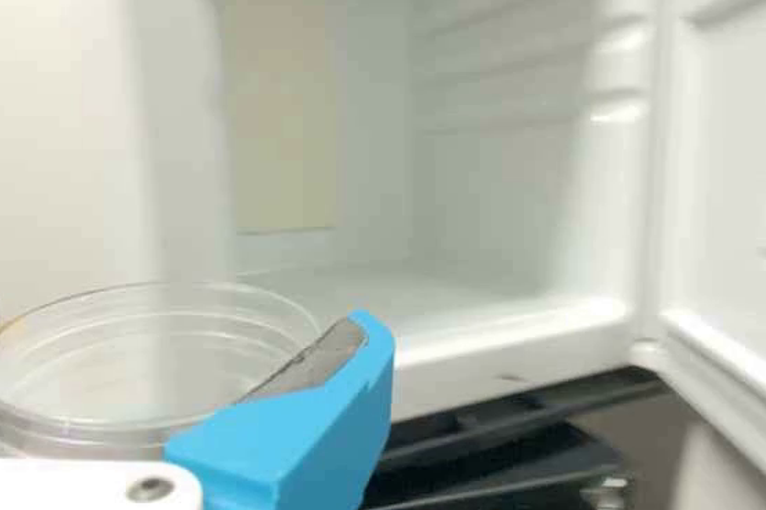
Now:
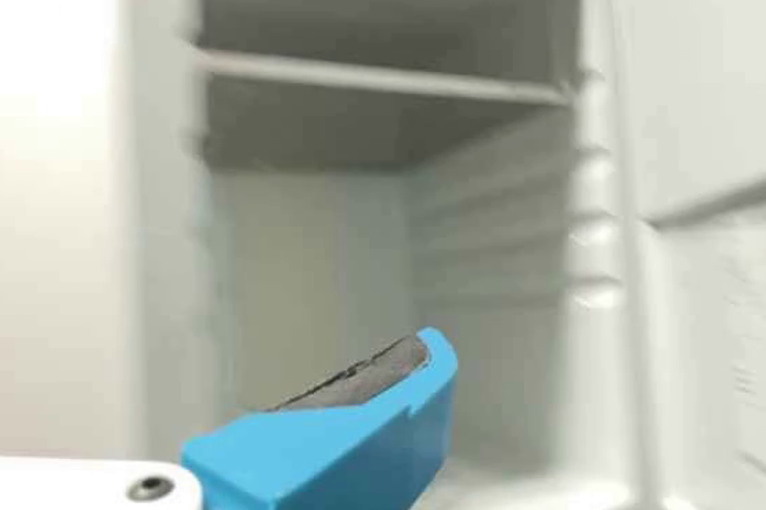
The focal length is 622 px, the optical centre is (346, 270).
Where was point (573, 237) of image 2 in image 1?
[597, 47]
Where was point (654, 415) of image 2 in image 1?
[660, 233]
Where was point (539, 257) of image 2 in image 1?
[557, 70]
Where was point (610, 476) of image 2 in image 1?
[610, 293]
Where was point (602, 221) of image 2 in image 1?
[633, 26]
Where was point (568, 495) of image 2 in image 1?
[565, 310]
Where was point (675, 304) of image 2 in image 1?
[701, 115]
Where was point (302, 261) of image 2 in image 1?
[295, 78]
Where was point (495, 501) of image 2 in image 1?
[493, 314]
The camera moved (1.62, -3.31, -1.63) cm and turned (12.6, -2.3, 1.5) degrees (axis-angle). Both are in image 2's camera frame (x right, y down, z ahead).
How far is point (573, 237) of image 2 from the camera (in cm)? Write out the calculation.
In image 1: (597, 47)
Lens distortion: small
Corrected for the turn = (597, 47) rotated by (-12.6, 2.3, -1.5) degrees = (608, 183)
Parallax in y = 183 - 237 = -54 px
Pixels from centre = 183 - 270 = -87 px
Depth = (focal length × move down - pixels from centre × move ahead) / parallax = (622 × (-3.31) - (-87) × (-1.63)) / (-54) = (-2058.82 - 141.81) / (-54) = -2200.63 / (-54) = 40.8 cm
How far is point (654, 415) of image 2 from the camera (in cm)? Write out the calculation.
In image 1: (660, 233)
Lens distortion: small
Corrected for the turn = (660, 233) rotated by (-12.6, 2.3, -1.5) degrees = (696, 363)
Parallax in y = 363 - 415 = -52 px
Pixels from centre = 363 - 270 = 93 px
Depth = (focal length × move down - pixels from centre × move ahead) / parallax = (622 × (-3.31) - 93 × (-1.63)) / (-52) = (-2058.82 - (-151.59)) / (-52) = -1907.23 / (-52) = 36.7 cm
